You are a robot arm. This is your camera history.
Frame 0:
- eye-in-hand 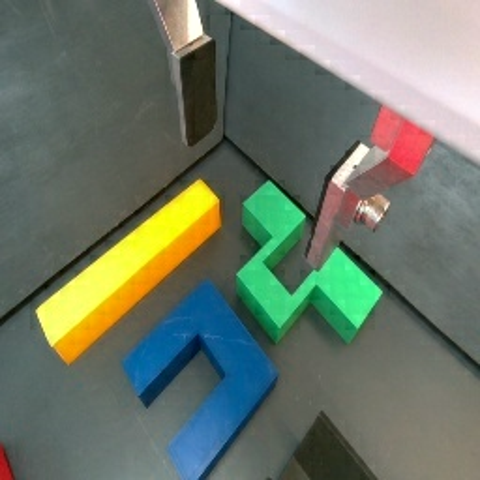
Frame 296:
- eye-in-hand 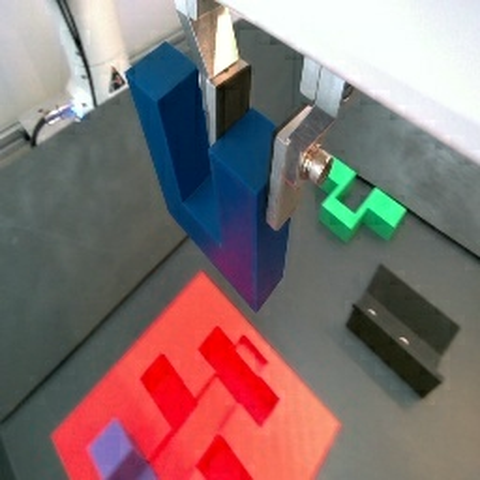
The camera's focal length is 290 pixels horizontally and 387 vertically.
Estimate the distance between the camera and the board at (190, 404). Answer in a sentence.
Along the camera's viewing axis, the board at (190, 404) is 37.6 cm out.

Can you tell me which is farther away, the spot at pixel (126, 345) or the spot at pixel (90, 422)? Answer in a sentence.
In this photo, of the spot at pixel (126, 345) and the spot at pixel (90, 422), the more distant one is the spot at pixel (126, 345).

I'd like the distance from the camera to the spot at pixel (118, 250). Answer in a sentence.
In this image, the depth of the spot at pixel (118, 250) is roughly 45.8 cm.

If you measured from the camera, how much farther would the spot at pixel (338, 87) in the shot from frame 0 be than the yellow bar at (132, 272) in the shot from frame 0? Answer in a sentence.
Along the optical axis, the spot at pixel (338, 87) in the shot from frame 0 is offset behind the yellow bar at (132, 272) in the shot from frame 0 by 6.2 cm.

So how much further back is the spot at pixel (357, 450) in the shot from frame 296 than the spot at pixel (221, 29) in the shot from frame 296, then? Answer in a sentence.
How much farther the spot at pixel (357, 450) in the shot from frame 296 is than the spot at pixel (221, 29) in the shot from frame 296 from the camera: 23.6 cm.

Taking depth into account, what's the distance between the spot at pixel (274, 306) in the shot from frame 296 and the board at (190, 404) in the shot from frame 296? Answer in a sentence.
A straight line from the spot at pixel (274, 306) in the shot from frame 296 to the board at (190, 404) in the shot from frame 296 would be 16.7 cm long.

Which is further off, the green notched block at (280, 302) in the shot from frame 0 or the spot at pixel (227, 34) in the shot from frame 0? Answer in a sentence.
Seen from the camera, of the green notched block at (280, 302) in the shot from frame 0 and the spot at pixel (227, 34) in the shot from frame 0 the further one is the spot at pixel (227, 34) in the shot from frame 0.

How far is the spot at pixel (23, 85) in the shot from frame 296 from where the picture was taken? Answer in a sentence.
The image puts the spot at pixel (23, 85) in the shot from frame 296 at a depth of 77.3 cm.

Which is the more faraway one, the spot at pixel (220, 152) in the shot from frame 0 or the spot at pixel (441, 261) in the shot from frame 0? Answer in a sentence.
Depth comparison of the spot at pixel (220, 152) in the shot from frame 0 and the spot at pixel (441, 261) in the shot from frame 0: the farther is the spot at pixel (220, 152) in the shot from frame 0.

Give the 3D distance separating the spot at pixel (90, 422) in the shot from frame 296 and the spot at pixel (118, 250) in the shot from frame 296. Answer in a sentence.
The actual distance between the spot at pixel (90, 422) in the shot from frame 296 and the spot at pixel (118, 250) in the shot from frame 296 is close to 19.4 cm.

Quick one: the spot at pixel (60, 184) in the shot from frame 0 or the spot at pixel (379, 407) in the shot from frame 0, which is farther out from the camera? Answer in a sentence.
Checking the spot at pixel (379, 407) in the shot from frame 0 against the spot at pixel (60, 184) in the shot from frame 0, the farther from the camera turns out to be the spot at pixel (60, 184) in the shot from frame 0.

